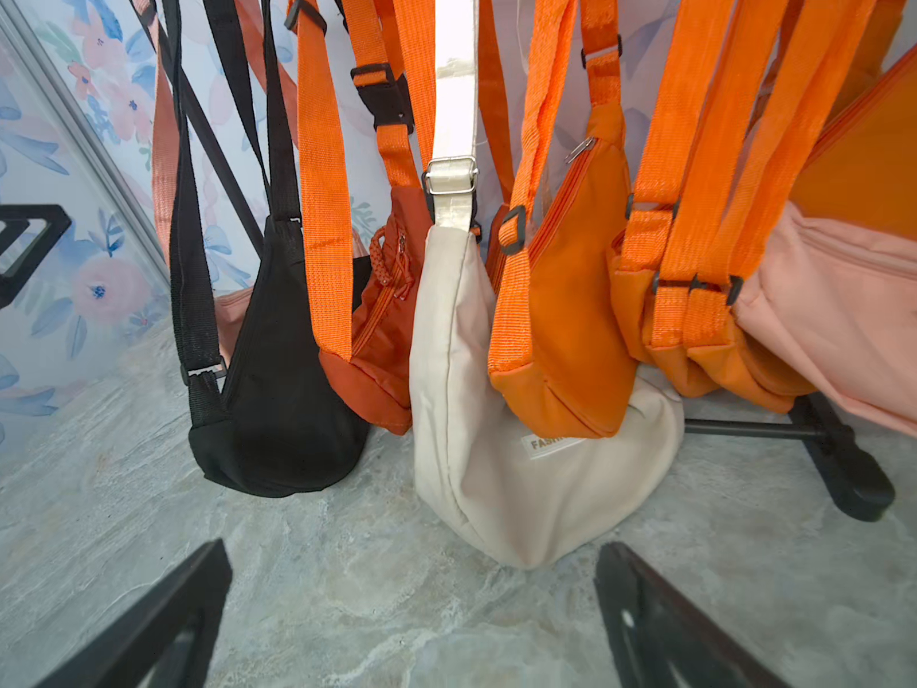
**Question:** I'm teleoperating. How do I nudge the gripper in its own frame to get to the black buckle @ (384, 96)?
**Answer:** 0.035 metres to the left, 0.120 metres up and 0.348 metres forward, gripper frame.

